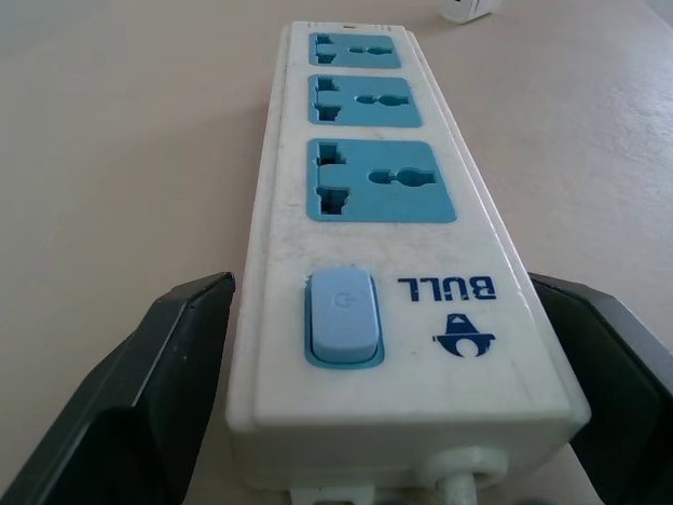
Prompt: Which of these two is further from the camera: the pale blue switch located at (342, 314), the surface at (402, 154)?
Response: the surface at (402, 154)

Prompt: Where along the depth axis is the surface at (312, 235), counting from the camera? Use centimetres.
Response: 8.7 centimetres

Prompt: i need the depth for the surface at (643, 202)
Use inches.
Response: 6.1 inches

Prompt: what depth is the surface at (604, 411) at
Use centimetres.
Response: 7.1 centimetres

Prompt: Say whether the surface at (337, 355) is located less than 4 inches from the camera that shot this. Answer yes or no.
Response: yes

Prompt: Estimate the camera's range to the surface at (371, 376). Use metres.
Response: 0.066 metres

